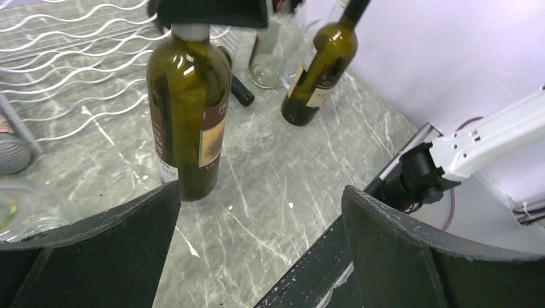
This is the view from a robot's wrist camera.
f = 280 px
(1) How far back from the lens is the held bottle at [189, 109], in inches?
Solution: About 9.2 inches from the camera.
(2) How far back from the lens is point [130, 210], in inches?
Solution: About 3.8 inches from the camera.
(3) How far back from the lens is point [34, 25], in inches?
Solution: About 20.5 inches from the camera.
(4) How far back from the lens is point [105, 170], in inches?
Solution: About 16.7 inches from the camera.
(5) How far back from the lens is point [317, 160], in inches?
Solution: About 22.0 inches from the camera.
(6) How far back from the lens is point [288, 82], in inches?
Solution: About 25.0 inches from the camera.
